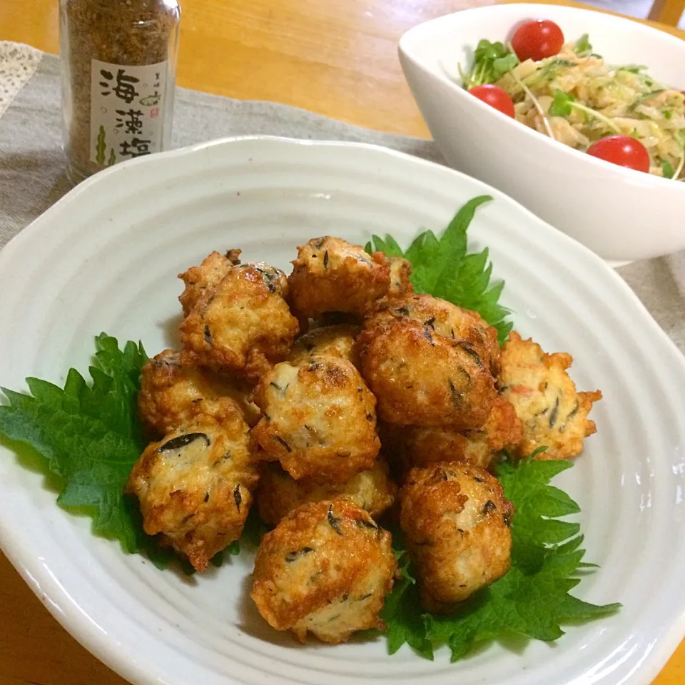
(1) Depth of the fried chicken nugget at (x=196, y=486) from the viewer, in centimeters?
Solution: 30.5
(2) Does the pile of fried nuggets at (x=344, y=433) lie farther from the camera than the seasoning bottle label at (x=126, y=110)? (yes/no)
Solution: No.
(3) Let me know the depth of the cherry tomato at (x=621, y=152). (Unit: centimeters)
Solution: 45.9
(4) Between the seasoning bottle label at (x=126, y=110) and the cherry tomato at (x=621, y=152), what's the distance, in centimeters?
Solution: 22.0
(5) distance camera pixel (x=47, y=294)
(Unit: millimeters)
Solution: 325
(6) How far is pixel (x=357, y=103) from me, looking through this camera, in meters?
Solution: 0.545
